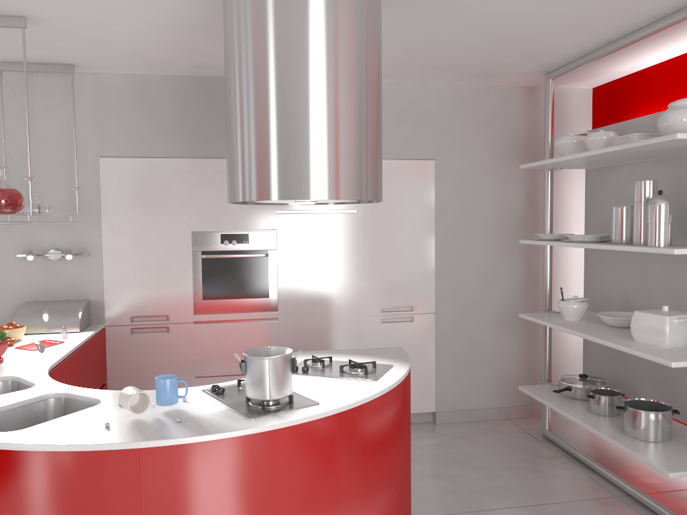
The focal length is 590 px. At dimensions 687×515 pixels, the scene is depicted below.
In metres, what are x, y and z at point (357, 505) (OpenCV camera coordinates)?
(0.05, 0.96, 2.31)

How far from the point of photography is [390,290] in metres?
4.49

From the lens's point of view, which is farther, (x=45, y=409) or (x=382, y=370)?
(x=382, y=370)

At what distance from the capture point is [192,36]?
3283 mm

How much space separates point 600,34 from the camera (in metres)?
3.33

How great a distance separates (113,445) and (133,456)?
0.07 m

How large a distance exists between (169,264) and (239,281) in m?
0.50

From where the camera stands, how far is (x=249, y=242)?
14.1 ft

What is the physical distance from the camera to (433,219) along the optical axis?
4518mm

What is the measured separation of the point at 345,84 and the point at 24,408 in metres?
1.78

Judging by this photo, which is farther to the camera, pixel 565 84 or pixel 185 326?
pixel 565 84

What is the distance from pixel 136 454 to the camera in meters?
1.89

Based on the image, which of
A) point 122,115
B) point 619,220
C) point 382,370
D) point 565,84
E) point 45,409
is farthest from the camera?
point 565,84

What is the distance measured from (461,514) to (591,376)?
1.43 meters

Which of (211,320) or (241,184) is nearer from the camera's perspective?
(241,184)

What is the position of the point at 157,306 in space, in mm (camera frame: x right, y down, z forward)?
(-1307, 348, 4193)

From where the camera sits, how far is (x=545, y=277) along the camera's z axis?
166 inches

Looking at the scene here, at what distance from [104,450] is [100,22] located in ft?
7.24

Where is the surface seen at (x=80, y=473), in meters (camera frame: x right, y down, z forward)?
(-0.83, 0.68, 1.87)

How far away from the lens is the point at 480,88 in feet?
14.8

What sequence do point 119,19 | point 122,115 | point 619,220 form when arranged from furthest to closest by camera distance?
point 122,115, point 619,220, point 119,19

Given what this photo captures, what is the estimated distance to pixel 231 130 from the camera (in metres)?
2.31

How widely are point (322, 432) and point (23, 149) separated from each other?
307 cm
